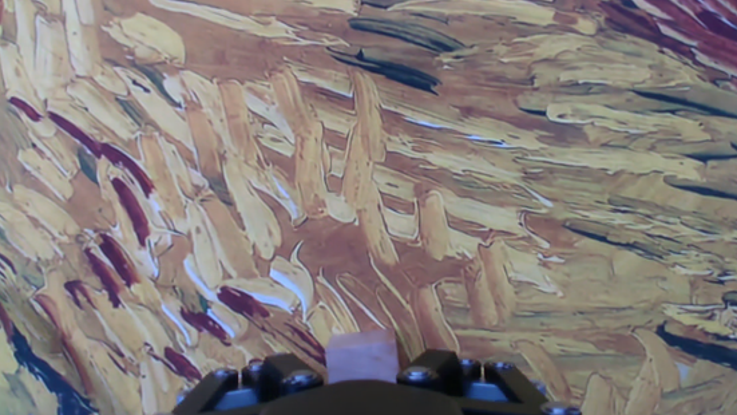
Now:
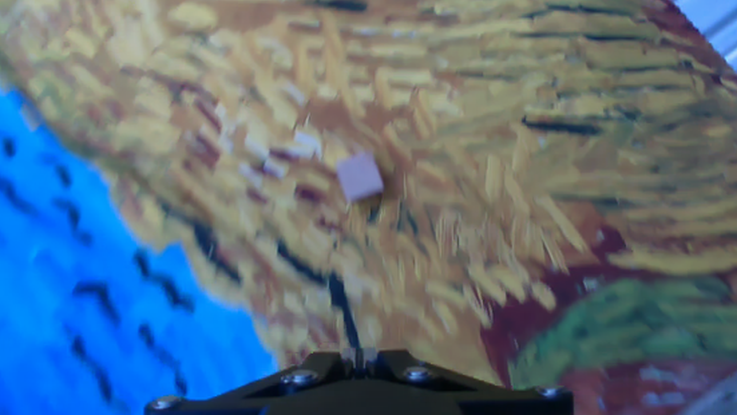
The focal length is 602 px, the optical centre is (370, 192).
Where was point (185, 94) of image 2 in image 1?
[102, 164]
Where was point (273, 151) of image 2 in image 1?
[226, 291]
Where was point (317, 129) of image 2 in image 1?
[311, 268]
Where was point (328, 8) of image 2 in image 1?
[372, 73]
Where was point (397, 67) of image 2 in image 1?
[466, 193]
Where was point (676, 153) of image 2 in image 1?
out of view
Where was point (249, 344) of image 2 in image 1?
out of view
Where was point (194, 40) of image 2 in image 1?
[139, 78]
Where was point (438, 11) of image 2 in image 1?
[551, 116]
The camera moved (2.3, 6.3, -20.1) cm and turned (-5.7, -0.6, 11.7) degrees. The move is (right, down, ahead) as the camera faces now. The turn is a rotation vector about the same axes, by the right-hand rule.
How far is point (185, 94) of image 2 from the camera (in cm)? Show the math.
Same point in image 1: (102, 164)
Lens distortion: small
Without the rotation = (102, 164) rotated by (5.7, 0.6, -11.7) degrees = (102, 159)
Disparity in x = 102 - 185 = -83 px
Pixels from centre = 102 - 370 = -268 px
Depth = (focal length * move right - pixels from centre * move ahead) / disparity = (602 * 2.3 - (-268) * (-20.1)) / (-83) = (1384.6 - 5386.8) / (-83) = -4002.2 / (-83) = 48.2 cm
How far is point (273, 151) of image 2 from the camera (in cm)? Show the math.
Same point in image 1: (226, 291)
Lens distortion: small
Without the rotation = (226, 291) rotated by (5.7, 0.6, -11.7) degrees = (251, 256)
Disparity in y = 256 - 151 = 105 px
Pixels from centre = 256 - 192 = 64 px
Depth = (focal length * move down - pixels from centre * move ahead) / disparity = (602 * 6.3 - 64 * (-20.1)) / 105 = (3792.6 - (-1286.4)) / 105 = 5079 / 105 = 48.4 cm
